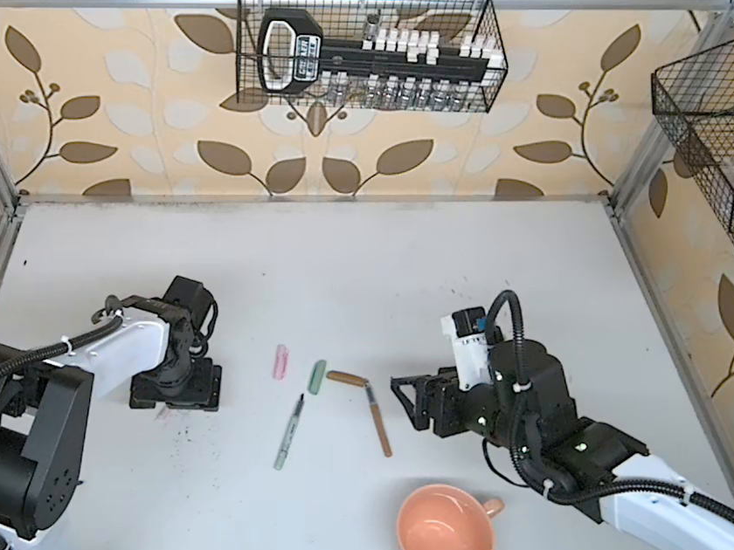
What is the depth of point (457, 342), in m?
0.74
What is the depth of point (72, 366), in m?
0.53
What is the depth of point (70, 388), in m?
0.50
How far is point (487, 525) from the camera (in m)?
0.78
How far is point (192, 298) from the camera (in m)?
0.79
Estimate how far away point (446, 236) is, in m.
1.19
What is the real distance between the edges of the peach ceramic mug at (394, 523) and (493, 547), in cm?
12.0
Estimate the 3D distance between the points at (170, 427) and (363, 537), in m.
0.31
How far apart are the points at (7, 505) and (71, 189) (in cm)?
85.3
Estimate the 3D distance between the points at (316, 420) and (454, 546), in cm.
24.5
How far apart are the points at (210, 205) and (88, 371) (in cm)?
71.0
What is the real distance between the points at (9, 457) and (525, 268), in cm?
87.9
